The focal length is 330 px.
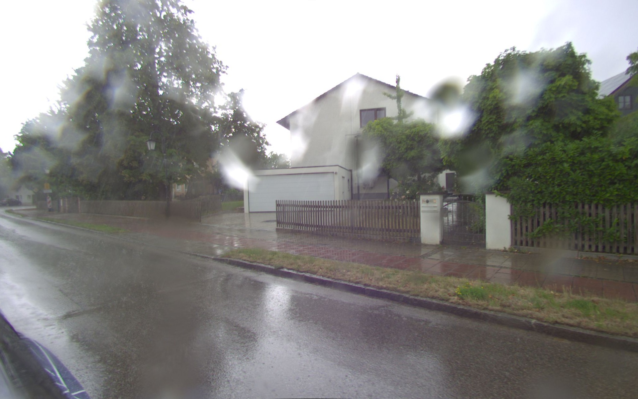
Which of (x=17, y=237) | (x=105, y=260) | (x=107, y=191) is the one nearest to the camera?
(x=105, y=260)

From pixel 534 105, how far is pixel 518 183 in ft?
5.32

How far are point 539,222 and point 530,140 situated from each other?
1747 mm

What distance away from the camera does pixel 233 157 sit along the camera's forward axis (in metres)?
26.5

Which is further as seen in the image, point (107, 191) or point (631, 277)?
point (107, 191)

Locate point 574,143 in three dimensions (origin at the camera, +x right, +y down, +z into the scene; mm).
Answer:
(5337, -1101, 6797)

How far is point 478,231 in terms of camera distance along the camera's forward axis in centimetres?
944

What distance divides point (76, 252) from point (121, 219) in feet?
43.4

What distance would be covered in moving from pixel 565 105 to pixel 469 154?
217 cm

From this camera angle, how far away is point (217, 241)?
10932 millimetres

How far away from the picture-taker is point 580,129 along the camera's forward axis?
6979mm

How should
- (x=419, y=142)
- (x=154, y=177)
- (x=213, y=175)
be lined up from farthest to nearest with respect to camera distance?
(x=213, y=175), (x=154, y=177), (x=419, y=142)

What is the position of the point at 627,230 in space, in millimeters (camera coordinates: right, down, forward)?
(5998, 606, 6336)

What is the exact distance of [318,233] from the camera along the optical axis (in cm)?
1092

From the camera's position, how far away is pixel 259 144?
2426 cm

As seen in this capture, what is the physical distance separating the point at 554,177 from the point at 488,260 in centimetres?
218

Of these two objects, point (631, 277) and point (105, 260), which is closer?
point (631, 277)

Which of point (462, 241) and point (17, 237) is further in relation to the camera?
point (17, 237)

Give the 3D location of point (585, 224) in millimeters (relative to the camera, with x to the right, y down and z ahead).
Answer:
(5475, 514, 6692)

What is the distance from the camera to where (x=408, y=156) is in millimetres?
12281

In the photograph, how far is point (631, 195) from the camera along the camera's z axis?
20.6 feet

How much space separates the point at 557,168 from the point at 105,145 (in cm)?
2584

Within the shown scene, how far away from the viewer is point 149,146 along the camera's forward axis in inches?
814
